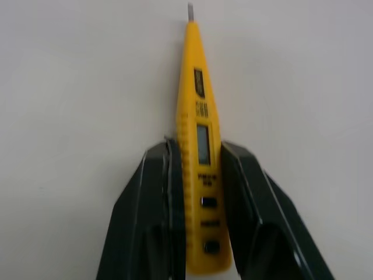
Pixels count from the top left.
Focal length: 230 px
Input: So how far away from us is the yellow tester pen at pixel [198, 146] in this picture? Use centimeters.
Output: About 8.7cm.
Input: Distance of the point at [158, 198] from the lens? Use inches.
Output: About 2.4in.
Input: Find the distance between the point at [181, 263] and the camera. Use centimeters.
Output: About 6.1cm.
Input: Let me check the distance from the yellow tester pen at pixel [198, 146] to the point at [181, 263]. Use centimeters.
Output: About 4.1cm.
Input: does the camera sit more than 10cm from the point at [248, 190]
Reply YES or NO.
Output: NO.
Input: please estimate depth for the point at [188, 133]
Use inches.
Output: About 3.5in.
